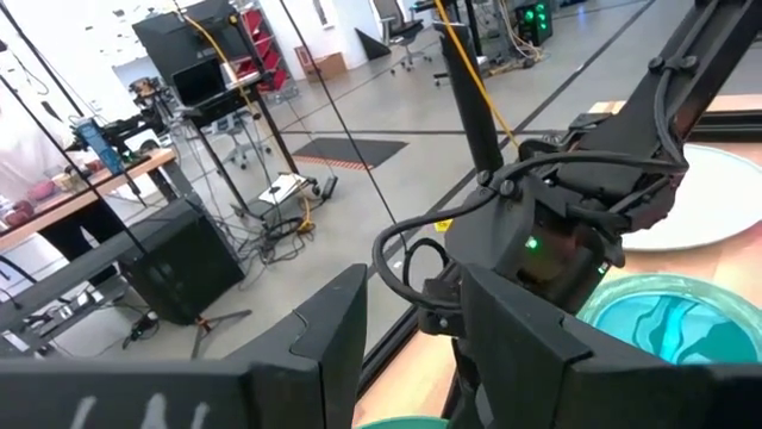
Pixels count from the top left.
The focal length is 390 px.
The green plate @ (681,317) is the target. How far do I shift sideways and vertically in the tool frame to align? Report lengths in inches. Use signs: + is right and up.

11.2, -6.6

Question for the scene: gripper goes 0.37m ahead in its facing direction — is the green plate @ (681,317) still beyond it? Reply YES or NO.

NO

